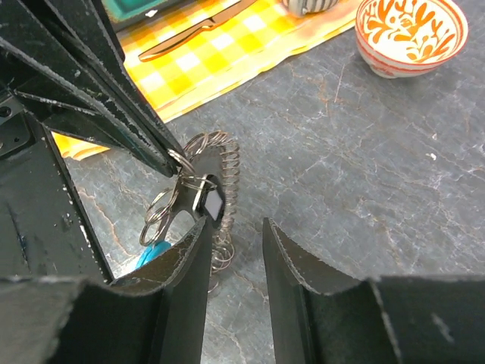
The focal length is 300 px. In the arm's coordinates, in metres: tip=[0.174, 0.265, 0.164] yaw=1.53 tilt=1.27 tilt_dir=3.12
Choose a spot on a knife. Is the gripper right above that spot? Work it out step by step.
Knife: pixel (211, 23)
Going straight down, the gripper lands at: (245, 265)
Offset right in the image ≈ -0.042 m
Offset up in the image ≈ 0.316 m
Image right, in the arm's axes = (cos(yaw), sin(yaw)) = (cos(1.53), sin(1.53)) = (0.041, 0.999)
Image up, in the arm's axes = (-sin(yaw), cos(yaw)) = (-0.999, 0.041)
Move = offset right * image right + offset up * image up = -0.042 * (0.041, 0.999) + 0.316 * (-0.999, 0.041) = (-0.317, -0.029) m
Goal = tip + move = (0.174, 0.265) + (-0.317, -0.029) = (-0.143, 0.236) m
Distance to move = sqrt((-0.317)^2 + (-0.029)^2) = 0.318 m
Lined up (within 0.02 m)? 0.318 >= 0.02, so no
